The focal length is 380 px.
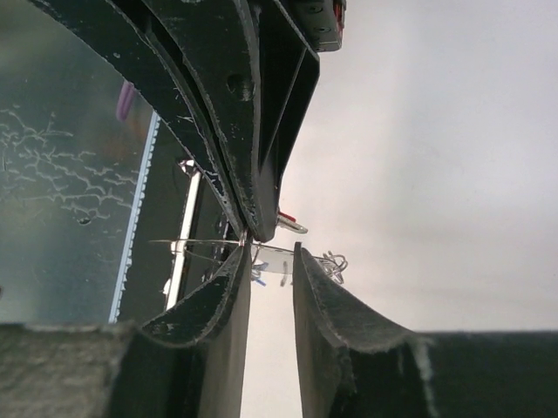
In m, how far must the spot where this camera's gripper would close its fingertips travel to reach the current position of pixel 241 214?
0.019

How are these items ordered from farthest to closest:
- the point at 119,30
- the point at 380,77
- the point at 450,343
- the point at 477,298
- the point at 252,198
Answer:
the point at 380,77 > the point at 477,298 > the point at 252,198 > the point at 119,30 > the point at 450,343

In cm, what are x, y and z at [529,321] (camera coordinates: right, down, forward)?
(33.3, 15.0, 49.9)

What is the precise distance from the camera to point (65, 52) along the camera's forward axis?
0.515 meters

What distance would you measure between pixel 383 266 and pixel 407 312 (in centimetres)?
6.7

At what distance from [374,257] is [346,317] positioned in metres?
0.436

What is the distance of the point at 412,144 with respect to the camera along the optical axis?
0.523 meters

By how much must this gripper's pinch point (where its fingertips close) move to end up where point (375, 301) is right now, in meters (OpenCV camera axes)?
(0.129, 0.105, 0.344)

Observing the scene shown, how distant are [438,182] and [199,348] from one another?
0.526m

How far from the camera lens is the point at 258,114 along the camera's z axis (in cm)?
11.2

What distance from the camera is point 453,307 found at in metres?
0.496

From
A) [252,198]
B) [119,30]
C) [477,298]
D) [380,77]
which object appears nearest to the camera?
[119,30]

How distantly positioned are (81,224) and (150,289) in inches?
4.91

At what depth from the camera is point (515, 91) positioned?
1.770ft

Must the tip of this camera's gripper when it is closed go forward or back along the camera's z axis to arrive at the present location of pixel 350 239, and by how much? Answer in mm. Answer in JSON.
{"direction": "forward", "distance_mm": 353}

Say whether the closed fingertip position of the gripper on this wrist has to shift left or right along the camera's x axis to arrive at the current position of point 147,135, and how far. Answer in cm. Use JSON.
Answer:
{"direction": "left", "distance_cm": 17.4}

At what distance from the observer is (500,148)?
0.527 metres

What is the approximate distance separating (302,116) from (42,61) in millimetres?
512

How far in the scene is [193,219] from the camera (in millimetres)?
494

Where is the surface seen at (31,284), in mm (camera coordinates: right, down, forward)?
(-316, 96, 473)

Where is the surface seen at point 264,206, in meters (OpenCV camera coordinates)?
(-0.006, -0.001, 0.150)

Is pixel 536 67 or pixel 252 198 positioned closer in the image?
pixel 252 198

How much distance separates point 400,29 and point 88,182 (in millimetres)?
487

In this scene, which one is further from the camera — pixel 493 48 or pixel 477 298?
pixel 493 48

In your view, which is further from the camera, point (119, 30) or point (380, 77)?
point (380, 77)

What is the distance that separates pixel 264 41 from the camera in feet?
0.383

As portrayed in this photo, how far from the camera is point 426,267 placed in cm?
50.2
